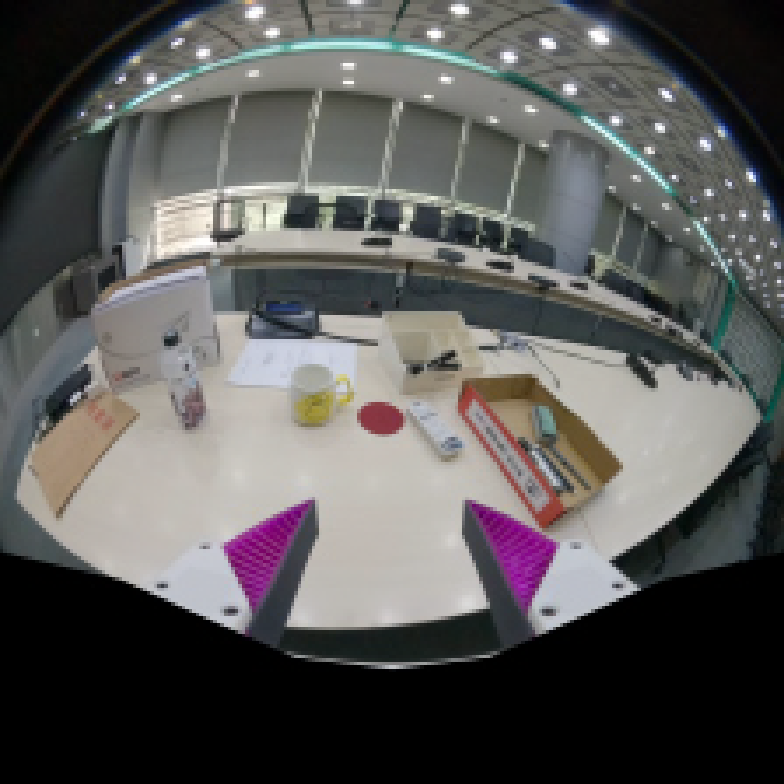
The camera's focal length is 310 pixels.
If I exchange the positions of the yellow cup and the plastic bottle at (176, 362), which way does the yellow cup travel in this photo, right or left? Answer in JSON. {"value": "left"}
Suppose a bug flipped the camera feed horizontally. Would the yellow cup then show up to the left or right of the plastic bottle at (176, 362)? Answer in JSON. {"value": "left"}
